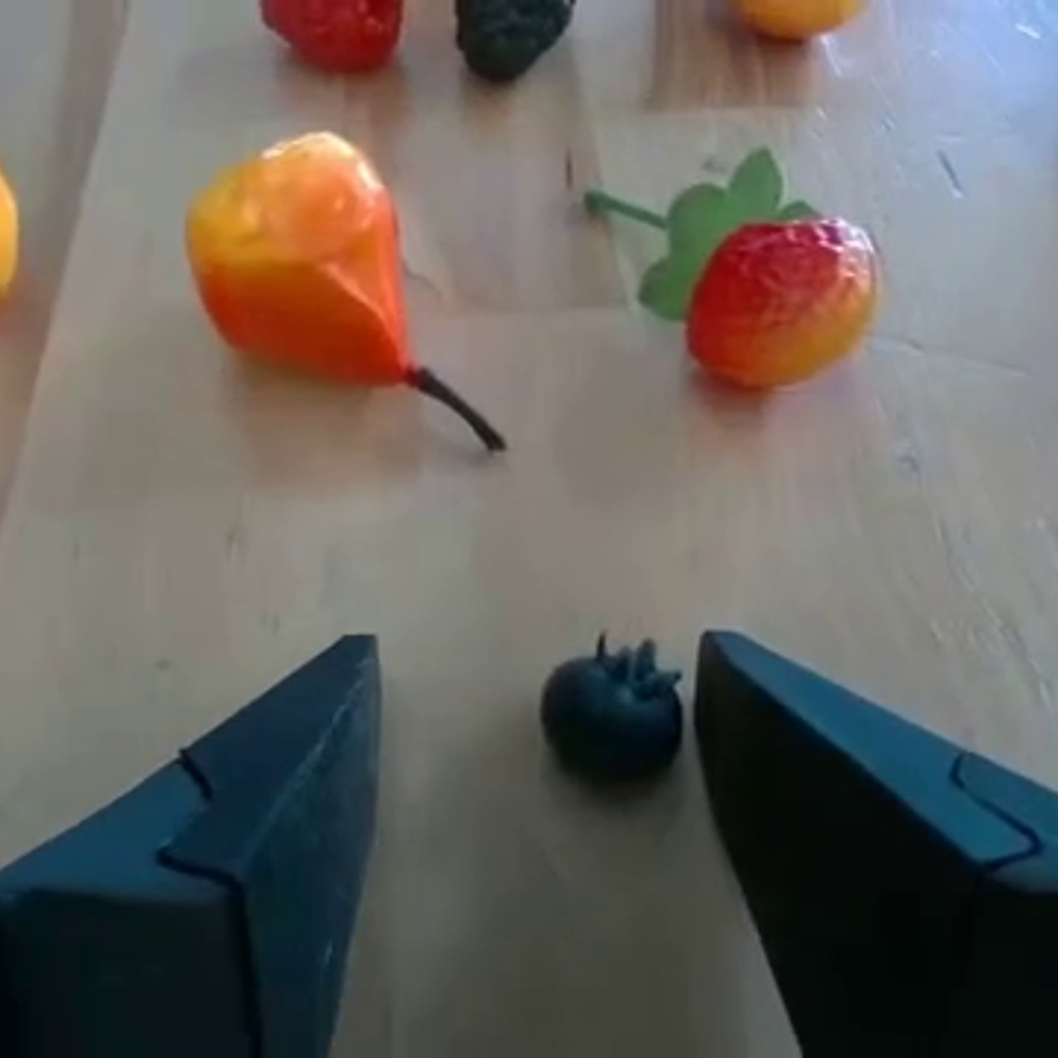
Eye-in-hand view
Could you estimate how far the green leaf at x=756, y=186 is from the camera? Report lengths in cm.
13.2 centimeters
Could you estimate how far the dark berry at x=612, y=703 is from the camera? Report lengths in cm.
10.3 centimeters
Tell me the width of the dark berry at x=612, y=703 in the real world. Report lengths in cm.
1.5 centimeters
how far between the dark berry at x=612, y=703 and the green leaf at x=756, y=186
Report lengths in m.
0.076 meters
